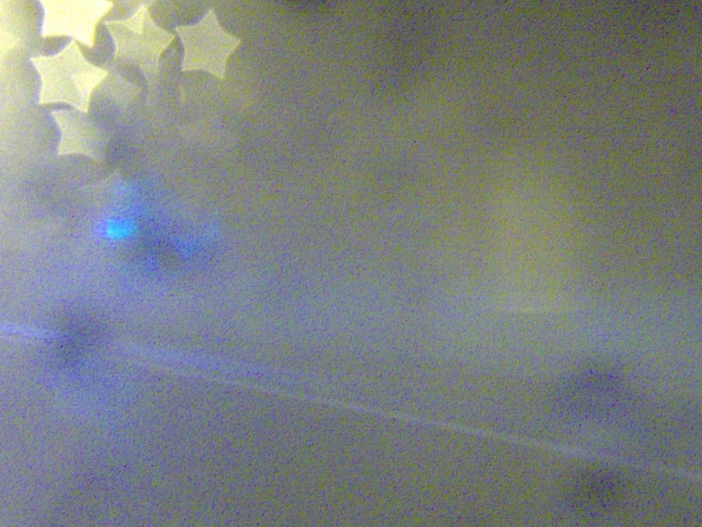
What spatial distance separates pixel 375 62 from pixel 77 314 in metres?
7.20

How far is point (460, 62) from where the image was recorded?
8.18 m

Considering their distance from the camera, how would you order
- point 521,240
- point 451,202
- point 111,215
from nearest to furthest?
point 521,240 → point 451,202 → point 111,215

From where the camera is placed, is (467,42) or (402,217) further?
(402,217)

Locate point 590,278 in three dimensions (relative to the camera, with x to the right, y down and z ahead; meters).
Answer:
(2.08, 0.13, 7.15)

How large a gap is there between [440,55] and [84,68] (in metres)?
7.29

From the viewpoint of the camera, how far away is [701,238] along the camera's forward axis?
6423 mm

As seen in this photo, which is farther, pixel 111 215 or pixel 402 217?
pixel 111 215

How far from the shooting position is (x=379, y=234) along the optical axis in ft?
30.5

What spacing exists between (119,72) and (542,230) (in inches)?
309

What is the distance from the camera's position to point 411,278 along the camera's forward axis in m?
8.85

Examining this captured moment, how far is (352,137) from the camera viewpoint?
31.2 feet

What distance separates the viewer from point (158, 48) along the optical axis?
12.0 m

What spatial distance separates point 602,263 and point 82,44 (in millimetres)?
9415

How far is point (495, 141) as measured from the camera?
8.03m

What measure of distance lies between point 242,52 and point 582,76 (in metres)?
4.96

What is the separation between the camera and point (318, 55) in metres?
9.68

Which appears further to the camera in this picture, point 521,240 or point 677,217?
point 521,240

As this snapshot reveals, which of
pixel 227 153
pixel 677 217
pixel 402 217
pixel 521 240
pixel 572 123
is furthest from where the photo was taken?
pixel 227 153

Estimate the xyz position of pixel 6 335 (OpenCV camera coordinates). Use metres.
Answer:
(-4.71, 0.94, 12.56)

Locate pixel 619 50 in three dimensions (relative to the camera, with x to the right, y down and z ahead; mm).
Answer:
(2274, -1744, 6888)

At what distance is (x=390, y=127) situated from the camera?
29.8 feet

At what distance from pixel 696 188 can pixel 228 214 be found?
6.57 m
